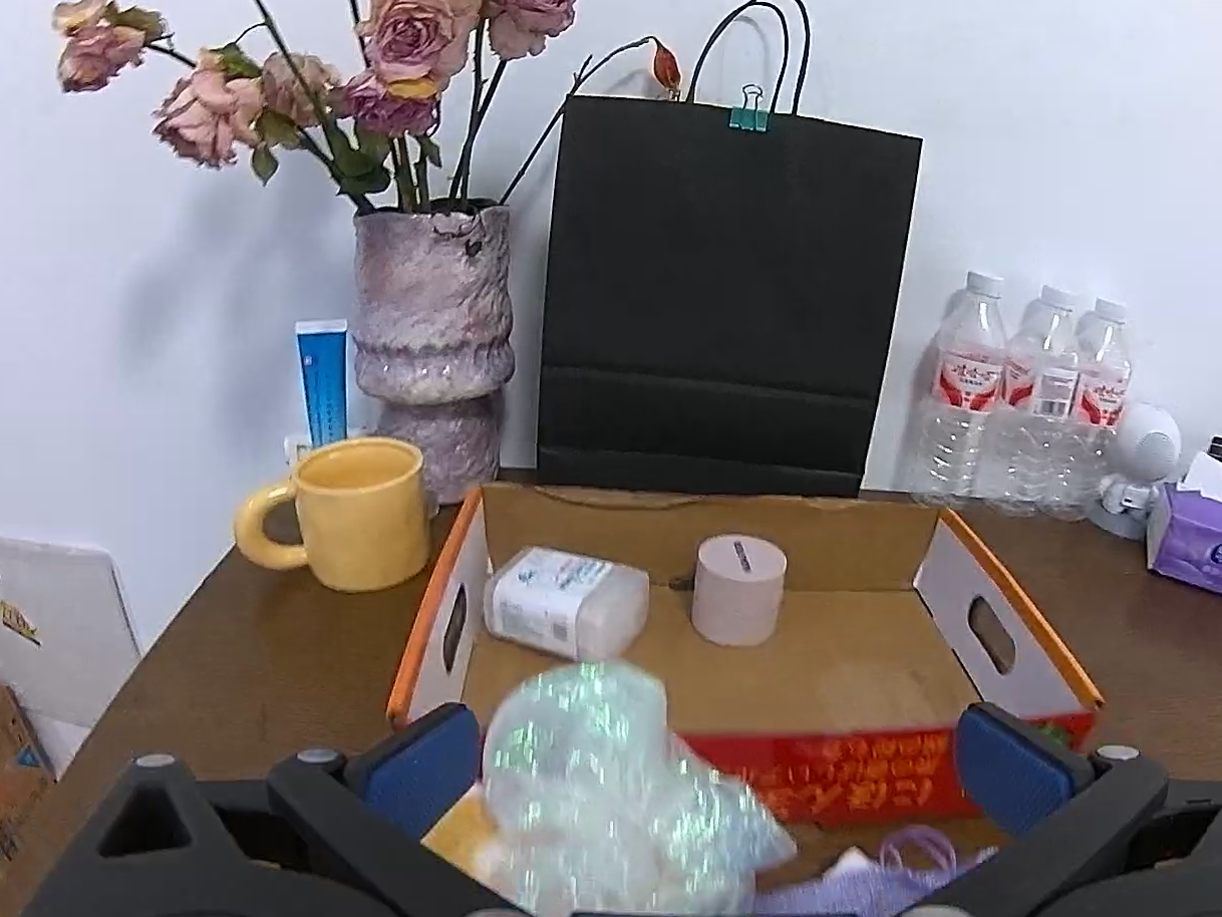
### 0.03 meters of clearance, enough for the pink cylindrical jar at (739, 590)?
nope

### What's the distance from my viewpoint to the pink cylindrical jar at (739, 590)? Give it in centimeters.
Estimated at 44.4 centimeters.

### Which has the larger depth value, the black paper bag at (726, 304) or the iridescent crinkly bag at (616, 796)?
My answer is the black paper bag.

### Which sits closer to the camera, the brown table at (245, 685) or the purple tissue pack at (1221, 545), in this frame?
The brown table, by the look of it.

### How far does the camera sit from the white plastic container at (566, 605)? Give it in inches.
The white plastic container at (566, 605) sits about 16.2 inches away.

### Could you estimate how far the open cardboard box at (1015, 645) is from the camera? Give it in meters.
The depth is 0.409 meters.

